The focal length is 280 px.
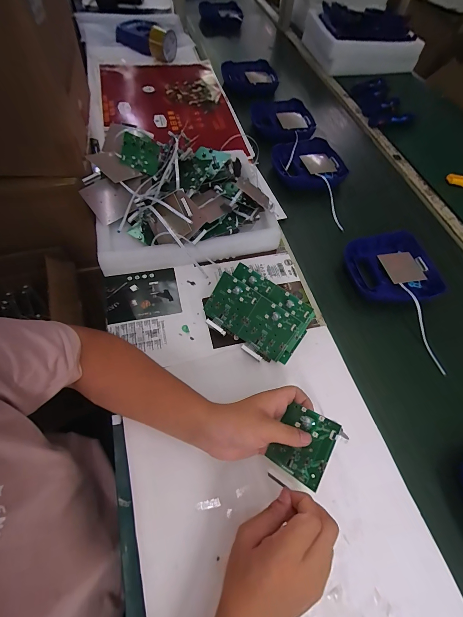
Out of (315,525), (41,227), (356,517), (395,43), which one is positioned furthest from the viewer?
(395,43)

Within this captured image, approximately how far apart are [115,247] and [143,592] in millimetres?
496

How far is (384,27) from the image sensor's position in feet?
3.06

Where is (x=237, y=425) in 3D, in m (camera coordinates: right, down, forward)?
(0.007, 0.136, 0.325)

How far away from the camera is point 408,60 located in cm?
98.5

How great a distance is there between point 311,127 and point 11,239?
2.659 feet

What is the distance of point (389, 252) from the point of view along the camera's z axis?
599mm

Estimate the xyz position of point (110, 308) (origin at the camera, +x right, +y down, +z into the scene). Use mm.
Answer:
(-215, 0, 495)

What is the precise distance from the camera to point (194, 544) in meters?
0.35

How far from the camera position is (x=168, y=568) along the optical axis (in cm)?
33.8

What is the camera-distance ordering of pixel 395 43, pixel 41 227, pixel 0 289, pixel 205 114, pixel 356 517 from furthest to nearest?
pixel 395 43
pixel 205 114
pixel 0 289
pixel 41 227
pixel 356 517

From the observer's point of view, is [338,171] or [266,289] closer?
[266,289]

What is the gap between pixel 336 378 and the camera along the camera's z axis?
1.538ft

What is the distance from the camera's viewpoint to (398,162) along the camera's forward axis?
0.78 m

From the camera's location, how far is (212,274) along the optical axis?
0.55 meters

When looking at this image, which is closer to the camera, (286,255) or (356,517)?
(356,517)

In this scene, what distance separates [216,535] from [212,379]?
201 millimetres

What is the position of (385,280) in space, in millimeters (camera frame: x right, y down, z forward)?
(312, -56, 562)

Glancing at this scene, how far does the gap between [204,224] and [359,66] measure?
0.99 meters

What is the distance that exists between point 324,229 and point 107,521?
26.81 inches

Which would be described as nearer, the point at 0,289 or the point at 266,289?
the point at 266,289

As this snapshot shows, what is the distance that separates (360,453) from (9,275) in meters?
0.79

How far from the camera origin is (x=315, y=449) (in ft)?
1.08
